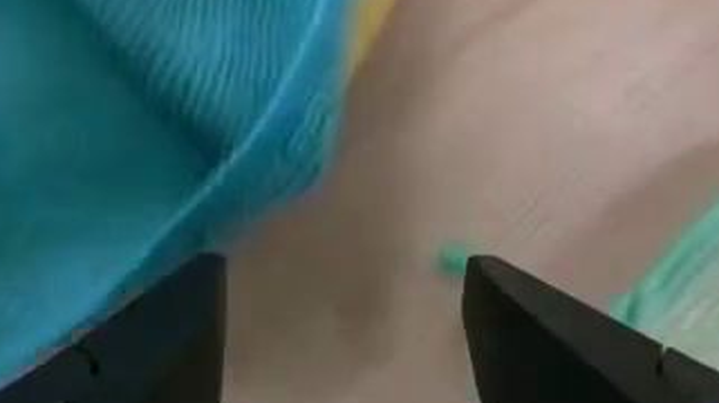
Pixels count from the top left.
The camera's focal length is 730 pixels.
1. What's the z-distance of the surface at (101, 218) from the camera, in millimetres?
116
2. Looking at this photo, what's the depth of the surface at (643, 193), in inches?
5.6
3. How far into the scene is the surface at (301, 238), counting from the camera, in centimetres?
13.7
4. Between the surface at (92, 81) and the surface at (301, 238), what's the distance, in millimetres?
48
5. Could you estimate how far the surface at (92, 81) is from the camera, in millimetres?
109
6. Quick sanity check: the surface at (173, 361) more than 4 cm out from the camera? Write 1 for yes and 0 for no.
1
